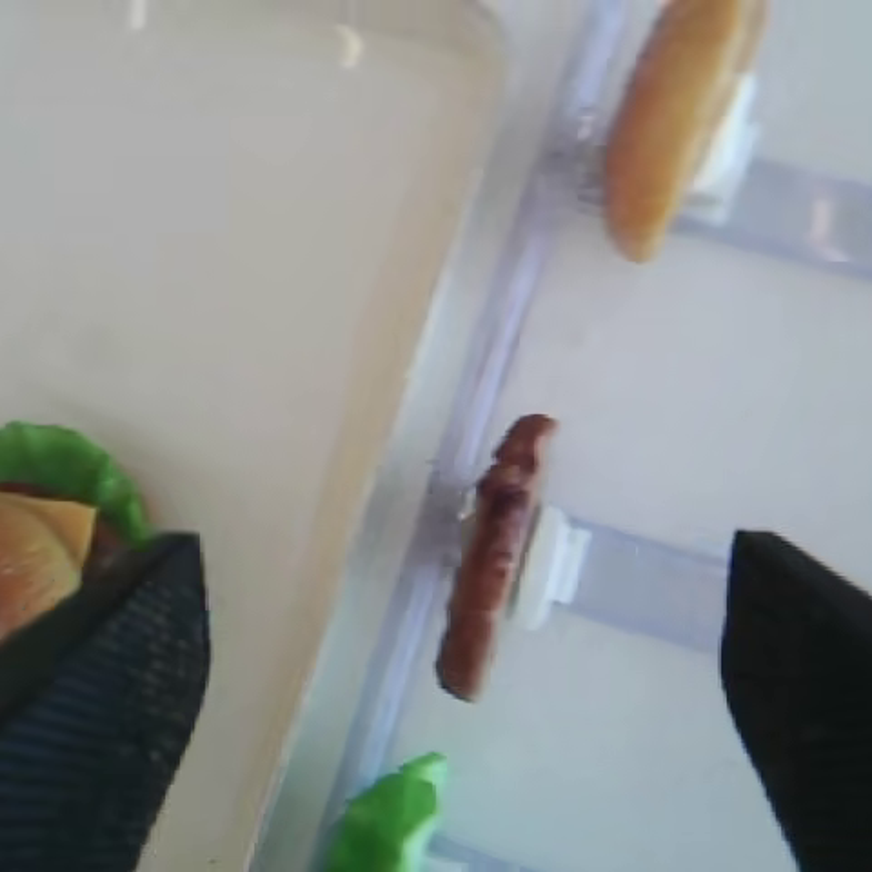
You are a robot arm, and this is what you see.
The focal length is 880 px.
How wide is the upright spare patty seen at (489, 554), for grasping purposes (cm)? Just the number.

1.7

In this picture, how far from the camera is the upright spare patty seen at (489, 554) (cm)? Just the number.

24.3

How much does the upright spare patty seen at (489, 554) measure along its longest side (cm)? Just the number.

8.8

